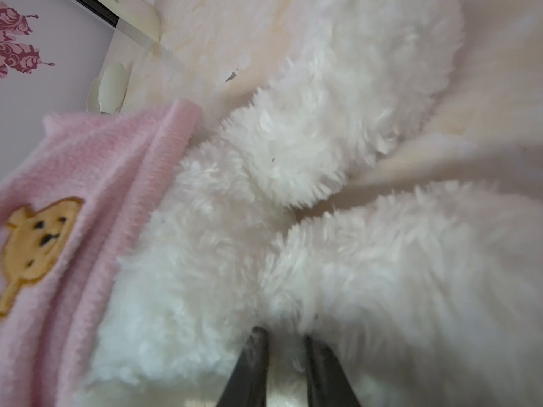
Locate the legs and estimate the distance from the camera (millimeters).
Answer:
[326,151], 105 millimeters

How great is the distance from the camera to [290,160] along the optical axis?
4.46 inches

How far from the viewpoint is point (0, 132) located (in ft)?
1.82

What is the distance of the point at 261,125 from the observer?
11.7 centimetres

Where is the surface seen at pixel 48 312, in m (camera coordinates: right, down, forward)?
(-0.094, 0.043, 0.116)

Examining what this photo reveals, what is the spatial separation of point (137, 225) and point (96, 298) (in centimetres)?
3.0

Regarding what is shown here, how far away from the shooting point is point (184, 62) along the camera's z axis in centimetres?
31.0

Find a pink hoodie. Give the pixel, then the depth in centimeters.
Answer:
(69,172), 14.2 centimeters

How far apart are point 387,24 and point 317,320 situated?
99 mm

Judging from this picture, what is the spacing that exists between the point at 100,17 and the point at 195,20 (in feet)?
1.70

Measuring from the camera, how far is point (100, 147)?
140 mm

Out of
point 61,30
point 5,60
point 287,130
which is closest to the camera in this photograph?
point 287,130

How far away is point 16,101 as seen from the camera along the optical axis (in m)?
0.57

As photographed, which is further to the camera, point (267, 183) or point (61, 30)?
point (61, 30)

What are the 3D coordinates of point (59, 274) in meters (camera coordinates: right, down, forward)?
(-0.090, 0.028, 0.116)

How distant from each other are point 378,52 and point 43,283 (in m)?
0.16

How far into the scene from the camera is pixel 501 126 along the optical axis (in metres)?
0.10

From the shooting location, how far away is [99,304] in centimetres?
10.8

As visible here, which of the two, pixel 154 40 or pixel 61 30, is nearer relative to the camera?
pixel 154 40
